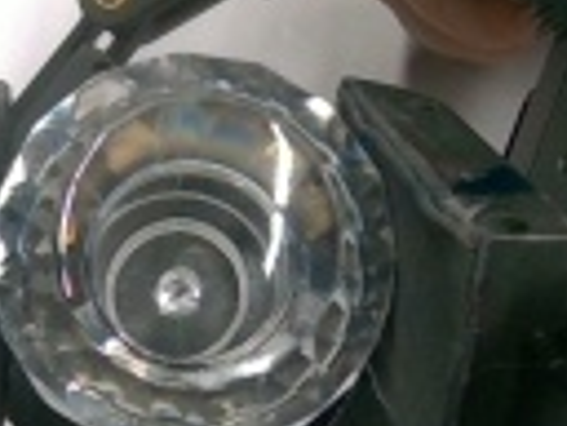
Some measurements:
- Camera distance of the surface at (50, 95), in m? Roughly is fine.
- Approx. 0.14 m
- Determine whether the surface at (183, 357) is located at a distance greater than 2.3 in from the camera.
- Yes
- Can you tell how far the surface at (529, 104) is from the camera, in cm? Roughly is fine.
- Approx. 14 cm
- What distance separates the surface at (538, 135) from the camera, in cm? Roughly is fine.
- Approx. 13 cm
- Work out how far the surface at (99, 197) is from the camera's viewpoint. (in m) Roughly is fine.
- Approx. 0.09 m
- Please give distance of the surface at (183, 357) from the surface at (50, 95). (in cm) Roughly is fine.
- Approx. 6 cm
